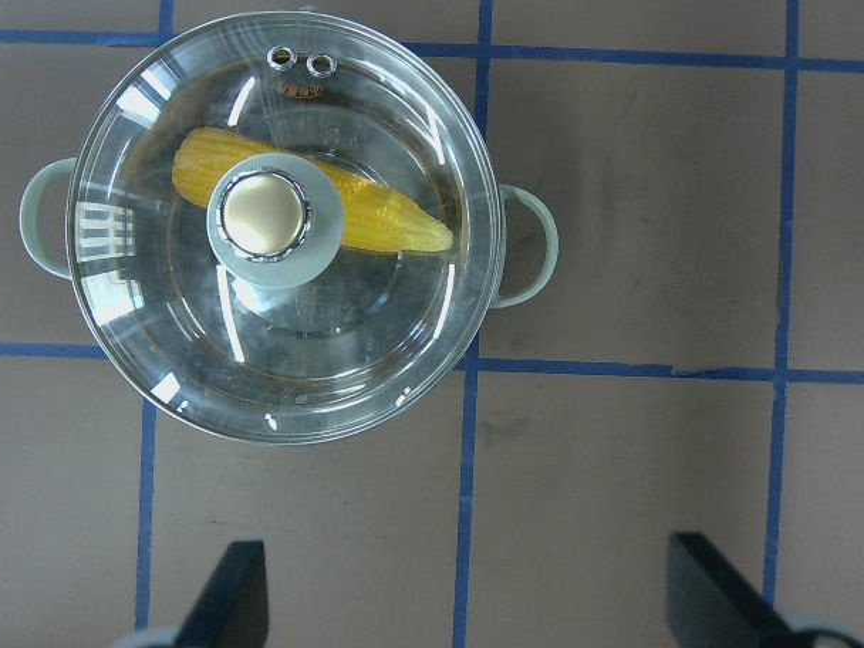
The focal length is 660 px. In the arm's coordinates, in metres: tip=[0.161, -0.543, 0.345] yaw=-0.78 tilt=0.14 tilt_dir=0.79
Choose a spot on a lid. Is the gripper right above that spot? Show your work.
Lid: pixel (262, 215)
Where the gripper would land: (430, 402)
Error right in the image ≈ -0.081 m
Error up in the image ≈ 0.109 m
Image right, in the arm's axes = (cos(yaw), sin(yaw)) = (cos(-0.78), sin(-0.78)) = (0.711, -0.703)
Image up, in the arm's axes = (-sin(yaw), cos(yaw)) = (0.703, 0.711)
Move = error right × image right + error up × image up = -0.081 × (0.711, -0.703) + 0.109 × (0.703, 0.711) = (0.019, 0.134) m
Target = tip + move = (0.161, -0.543) + (0.019, 0.134) = (0.180, -0.409) m
Length of the move = √(0.019² + 0.134²) = 0.135 m
Lined up (within 0.02 m)? 0.135 ≥ 0.02, so no
